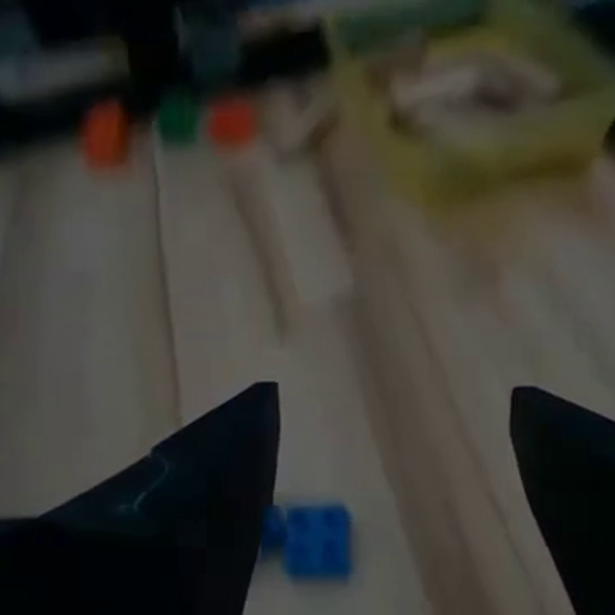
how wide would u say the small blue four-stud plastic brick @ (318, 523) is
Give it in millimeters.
33

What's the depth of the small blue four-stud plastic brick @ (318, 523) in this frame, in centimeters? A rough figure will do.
28

